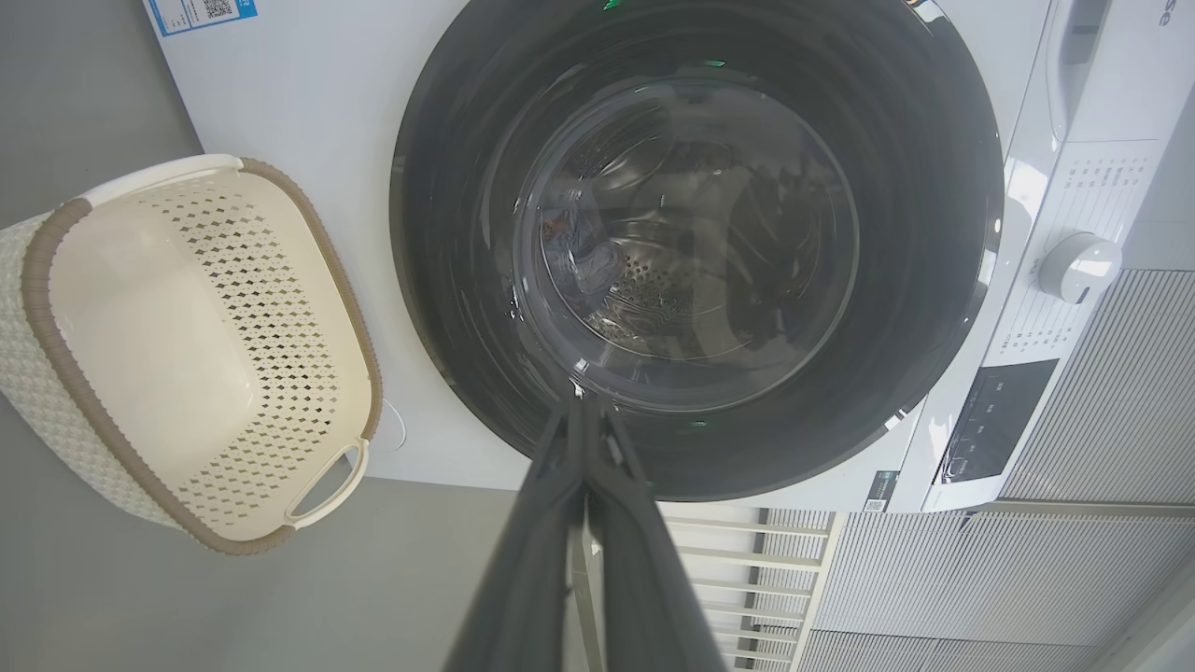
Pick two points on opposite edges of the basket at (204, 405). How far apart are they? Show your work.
True span ≈ 27.9 cm
Opposite edges: (106, 184), (268, 547)
Apparent span = sqrt((268 - 106)^2 + (547 - 184)^2) = 398 px
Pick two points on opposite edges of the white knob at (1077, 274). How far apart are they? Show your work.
True span ≈ 5.2 cm
Opposite edges: (1065, 301), (1095, 235)
Apparent span = sqrt((1095 - 1065)^2 + (301 - 235)^2) = 72 px
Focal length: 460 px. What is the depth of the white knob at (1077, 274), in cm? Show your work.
Distance = focal length * true span / apparent span = 460 * 5.2 / 72 = 33.2 cm
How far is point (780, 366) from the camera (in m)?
0.41
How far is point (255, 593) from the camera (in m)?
0.47
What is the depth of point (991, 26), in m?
0.27
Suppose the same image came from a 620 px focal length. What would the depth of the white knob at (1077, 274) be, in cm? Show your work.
Distance = focal length * true span / apparent span = 620 * 5.2 / 72 = 44.8 cm
